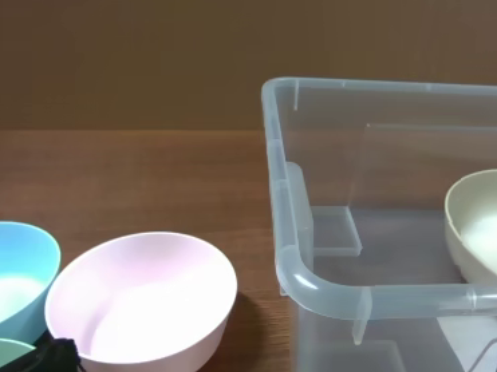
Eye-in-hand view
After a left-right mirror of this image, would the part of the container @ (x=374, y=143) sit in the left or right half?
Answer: Left
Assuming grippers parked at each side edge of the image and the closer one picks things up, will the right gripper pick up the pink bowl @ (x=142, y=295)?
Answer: No
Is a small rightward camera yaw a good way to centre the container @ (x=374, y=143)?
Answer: Yes
